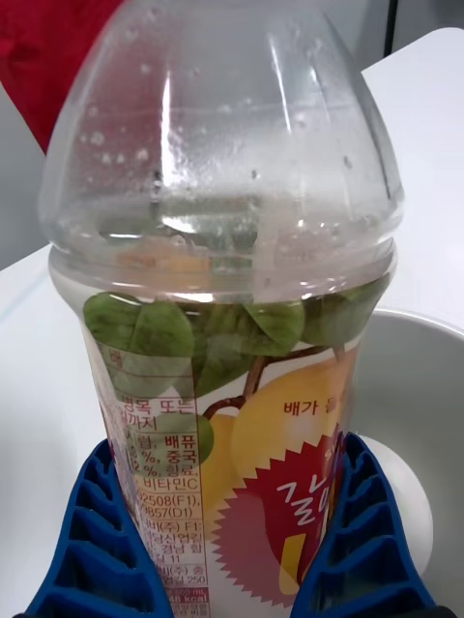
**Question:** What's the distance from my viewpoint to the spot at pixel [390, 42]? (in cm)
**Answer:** 156.2 cm.

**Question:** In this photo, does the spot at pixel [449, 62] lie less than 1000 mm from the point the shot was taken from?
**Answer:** Yes.

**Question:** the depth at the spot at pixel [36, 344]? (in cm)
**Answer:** 57.8 cm.

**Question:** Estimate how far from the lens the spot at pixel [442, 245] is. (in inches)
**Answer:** 19.7 in.

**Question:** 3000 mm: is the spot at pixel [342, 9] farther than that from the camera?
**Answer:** No.

